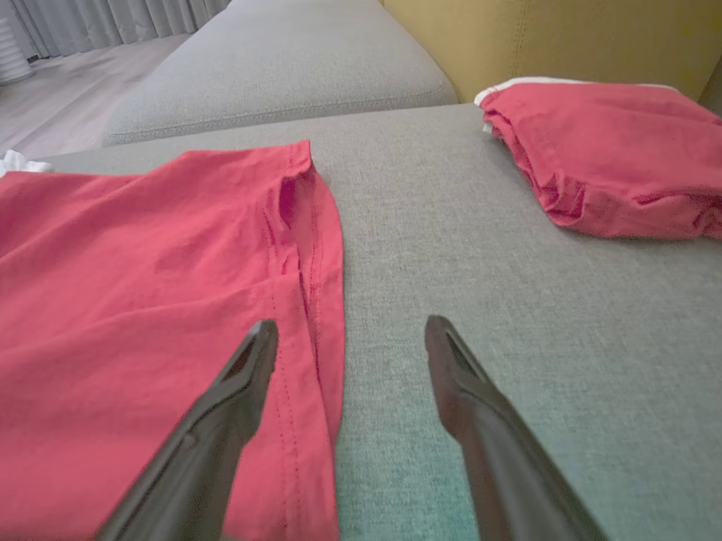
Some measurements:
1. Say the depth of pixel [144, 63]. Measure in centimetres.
241.7
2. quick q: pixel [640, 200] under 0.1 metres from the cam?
No
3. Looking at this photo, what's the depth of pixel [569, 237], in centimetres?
20.6
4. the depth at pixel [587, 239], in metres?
0.205
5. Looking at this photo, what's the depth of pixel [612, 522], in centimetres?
11.2
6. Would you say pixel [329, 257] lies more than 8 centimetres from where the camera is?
Yes
